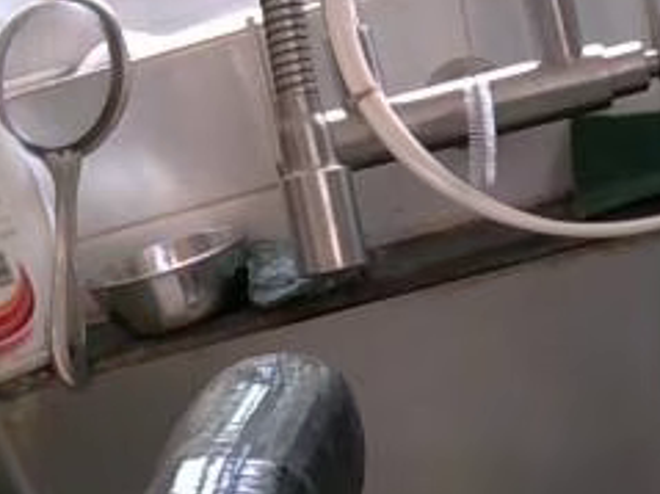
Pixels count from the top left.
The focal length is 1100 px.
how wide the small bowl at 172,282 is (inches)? 3 in or so.
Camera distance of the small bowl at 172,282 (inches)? I'd estimate 20 in.
